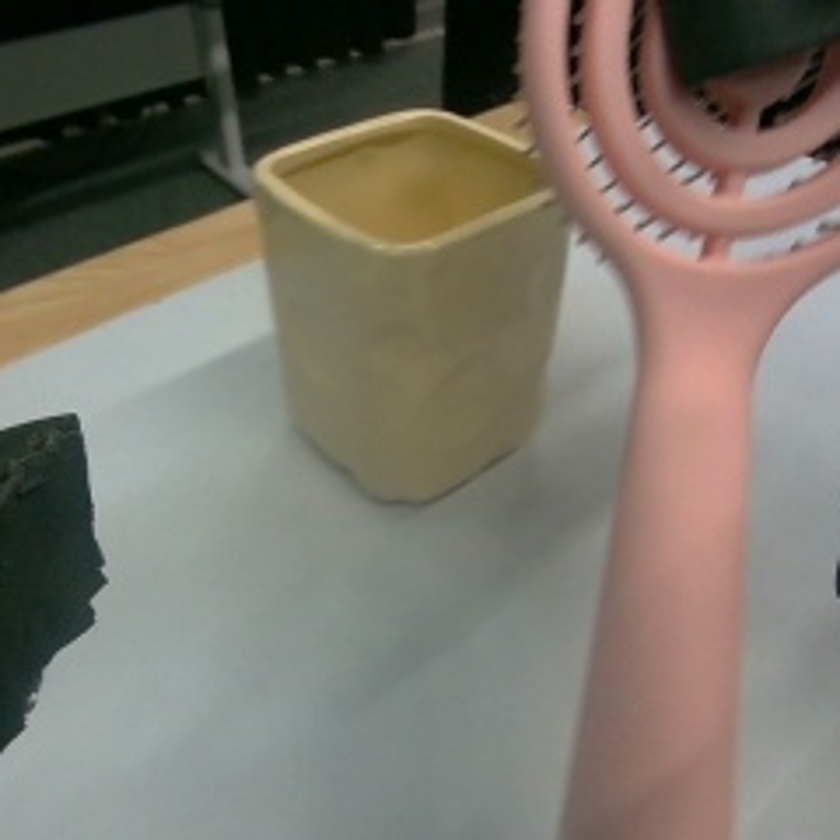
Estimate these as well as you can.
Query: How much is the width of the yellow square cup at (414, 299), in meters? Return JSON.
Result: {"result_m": 0.096}
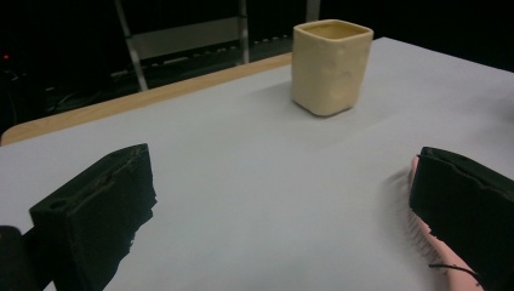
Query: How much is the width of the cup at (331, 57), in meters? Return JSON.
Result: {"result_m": 0.100}
